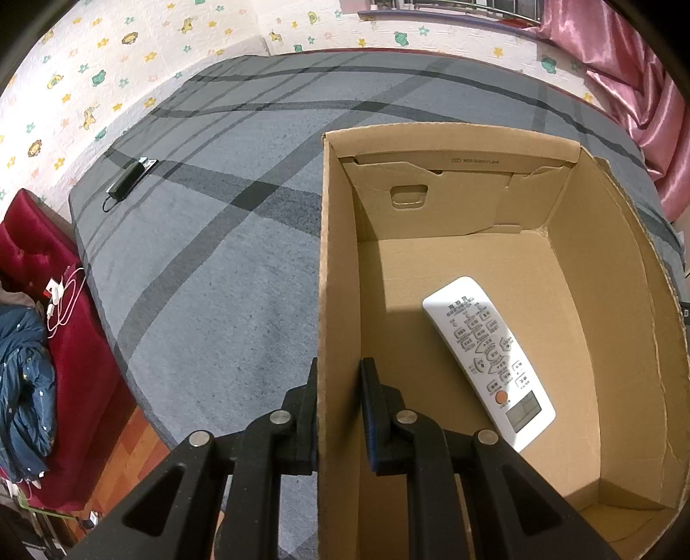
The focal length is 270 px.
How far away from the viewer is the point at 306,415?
0.263ft

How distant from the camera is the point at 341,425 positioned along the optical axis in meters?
0.09

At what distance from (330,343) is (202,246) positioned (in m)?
0.28

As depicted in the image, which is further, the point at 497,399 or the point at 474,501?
the point at 497,399

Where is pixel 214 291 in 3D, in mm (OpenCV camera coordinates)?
(-131, -7, 256)

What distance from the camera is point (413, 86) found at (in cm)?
44.8

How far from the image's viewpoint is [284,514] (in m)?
0.15

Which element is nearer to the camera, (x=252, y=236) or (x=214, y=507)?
(x=214, y=507)

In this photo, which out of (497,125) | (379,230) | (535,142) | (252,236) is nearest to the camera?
(535,142)

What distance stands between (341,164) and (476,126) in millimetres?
101

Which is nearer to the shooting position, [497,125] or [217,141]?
[497,125]

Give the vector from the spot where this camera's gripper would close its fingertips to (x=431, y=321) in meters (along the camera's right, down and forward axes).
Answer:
(0.065, -0.018, 0.049)

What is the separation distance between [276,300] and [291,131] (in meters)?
0.36

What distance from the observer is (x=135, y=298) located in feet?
0.91

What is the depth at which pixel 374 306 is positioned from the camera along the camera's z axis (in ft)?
0.70

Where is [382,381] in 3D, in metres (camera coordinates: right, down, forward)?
(0.031, 0.061, 0.185)

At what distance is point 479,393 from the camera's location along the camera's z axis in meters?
0.15

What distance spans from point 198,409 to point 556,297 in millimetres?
342

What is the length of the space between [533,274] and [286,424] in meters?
0.24

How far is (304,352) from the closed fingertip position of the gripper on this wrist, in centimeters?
8.5

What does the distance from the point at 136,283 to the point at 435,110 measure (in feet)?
1.87

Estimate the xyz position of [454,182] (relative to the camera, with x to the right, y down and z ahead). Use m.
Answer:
(0.088, -0.089, 0.178)

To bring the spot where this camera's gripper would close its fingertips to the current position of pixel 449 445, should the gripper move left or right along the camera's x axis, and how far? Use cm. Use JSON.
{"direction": "right", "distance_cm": 3.4}

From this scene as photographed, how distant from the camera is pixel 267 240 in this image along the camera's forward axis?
0.910 ft

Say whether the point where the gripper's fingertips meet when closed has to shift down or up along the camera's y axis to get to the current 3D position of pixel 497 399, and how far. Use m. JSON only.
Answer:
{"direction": "down", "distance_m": 0.034}

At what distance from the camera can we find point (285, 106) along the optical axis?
495mm

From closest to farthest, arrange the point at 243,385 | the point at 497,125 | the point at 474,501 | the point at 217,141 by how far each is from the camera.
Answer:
the point at 474,501, the point at 243,385, the point at 497,125, the point at 217,141
